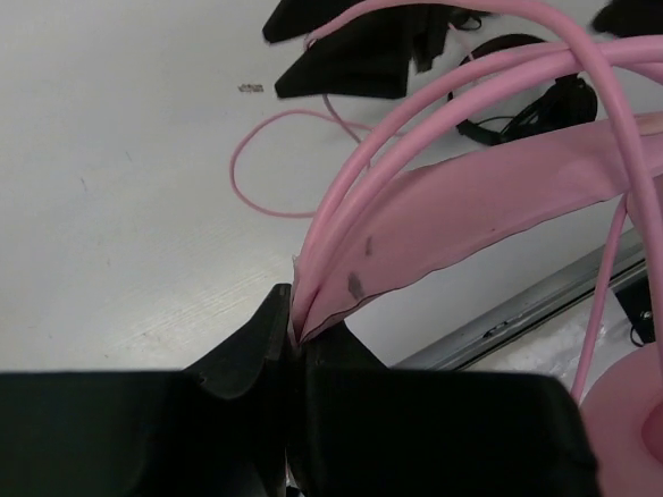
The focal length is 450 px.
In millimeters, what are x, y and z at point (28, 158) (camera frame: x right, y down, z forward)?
(-375, -112, 539)

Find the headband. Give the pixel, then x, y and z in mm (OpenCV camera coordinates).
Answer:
(505, 198), at (39, -11, 102)

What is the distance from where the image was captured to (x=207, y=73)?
0.560 meters

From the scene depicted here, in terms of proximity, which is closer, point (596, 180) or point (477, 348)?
point (596, 180)

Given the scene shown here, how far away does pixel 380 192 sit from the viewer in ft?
0.367

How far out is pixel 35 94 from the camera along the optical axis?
549 mm

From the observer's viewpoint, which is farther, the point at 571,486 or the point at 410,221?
the point at 410,221

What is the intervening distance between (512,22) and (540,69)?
0.580m

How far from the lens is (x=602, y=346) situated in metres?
0.533

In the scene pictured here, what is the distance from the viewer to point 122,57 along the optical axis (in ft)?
1.832

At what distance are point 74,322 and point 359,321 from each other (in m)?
0.339

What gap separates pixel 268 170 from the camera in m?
0.550

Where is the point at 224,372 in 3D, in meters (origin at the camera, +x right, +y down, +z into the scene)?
(-0.019, 0.022, 0.077)

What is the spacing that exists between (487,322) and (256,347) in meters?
0.496

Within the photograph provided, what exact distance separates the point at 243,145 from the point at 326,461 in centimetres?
55.1

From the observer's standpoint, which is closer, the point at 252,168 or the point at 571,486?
the point at 571,486

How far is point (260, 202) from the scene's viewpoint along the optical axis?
54.5cm

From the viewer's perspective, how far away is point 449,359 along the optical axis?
1.748 ft
